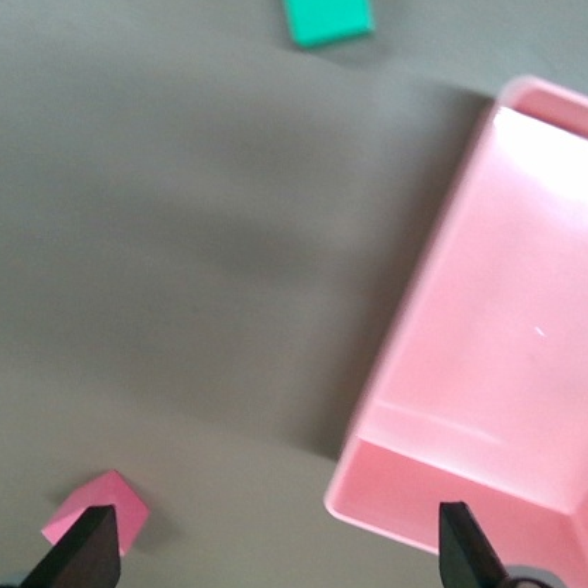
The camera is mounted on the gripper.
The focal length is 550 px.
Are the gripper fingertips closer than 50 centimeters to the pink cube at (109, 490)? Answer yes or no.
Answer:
Yes.
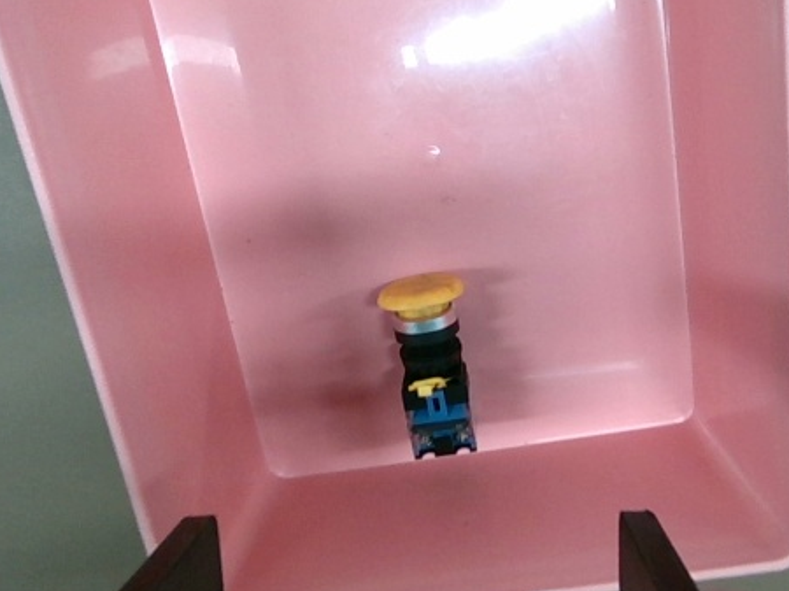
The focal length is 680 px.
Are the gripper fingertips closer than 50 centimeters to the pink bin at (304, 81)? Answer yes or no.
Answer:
Yes.
